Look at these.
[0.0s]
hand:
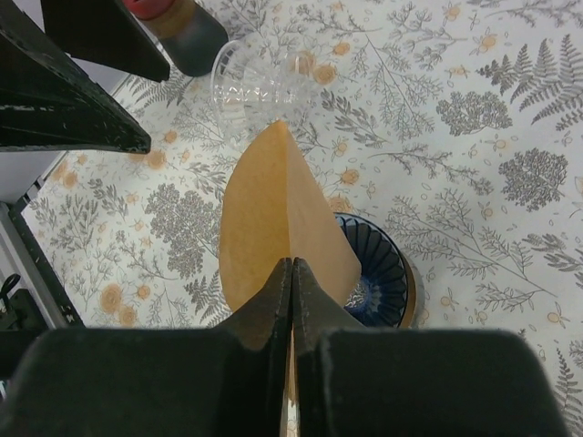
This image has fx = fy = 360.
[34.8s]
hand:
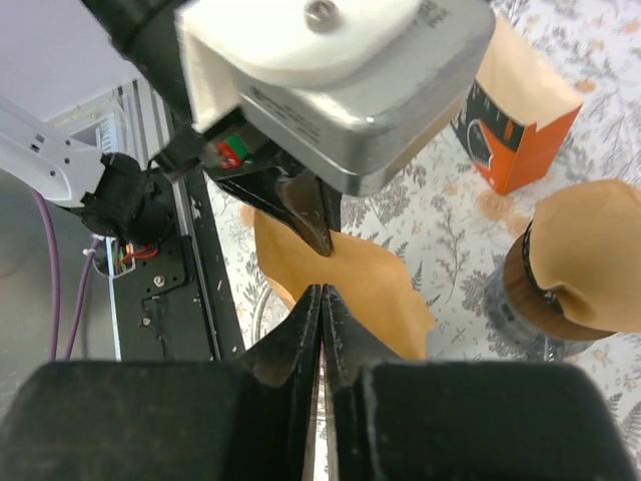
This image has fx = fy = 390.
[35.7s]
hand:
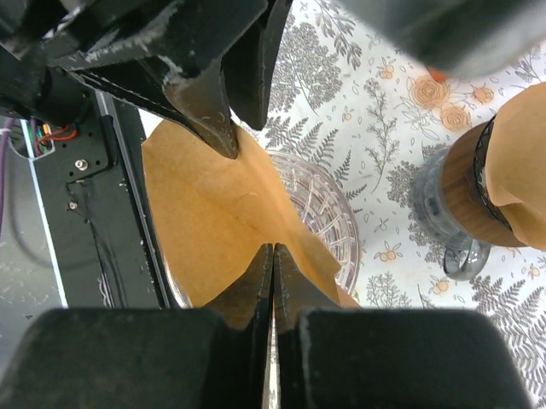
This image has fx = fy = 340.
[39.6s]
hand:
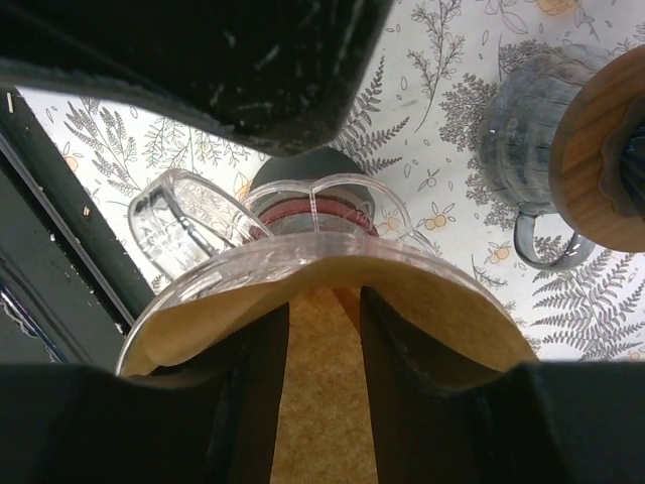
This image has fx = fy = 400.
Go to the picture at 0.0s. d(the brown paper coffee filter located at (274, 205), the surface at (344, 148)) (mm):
270
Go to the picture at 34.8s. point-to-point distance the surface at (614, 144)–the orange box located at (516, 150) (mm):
169
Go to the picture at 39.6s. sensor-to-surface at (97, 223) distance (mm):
298
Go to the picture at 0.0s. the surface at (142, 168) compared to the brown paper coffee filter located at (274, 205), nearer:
brown paper coffee filter located at (274, 205)
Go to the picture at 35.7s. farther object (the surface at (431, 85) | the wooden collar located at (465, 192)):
surface at (431, 85)
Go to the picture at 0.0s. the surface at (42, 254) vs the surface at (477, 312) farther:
surface at (42, 254)
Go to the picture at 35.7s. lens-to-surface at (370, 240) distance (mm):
368
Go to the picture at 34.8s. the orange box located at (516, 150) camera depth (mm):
375
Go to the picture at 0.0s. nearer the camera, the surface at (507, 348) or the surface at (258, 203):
surface at (507, 348)
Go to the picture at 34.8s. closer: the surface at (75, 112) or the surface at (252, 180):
surface at (252, 180)
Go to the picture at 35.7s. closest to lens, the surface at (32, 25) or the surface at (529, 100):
surface at (32, 25)
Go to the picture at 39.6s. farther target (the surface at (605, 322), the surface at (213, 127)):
surface at (605, 322)
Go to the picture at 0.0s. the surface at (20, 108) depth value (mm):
164
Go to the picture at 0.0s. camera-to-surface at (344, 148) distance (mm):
416
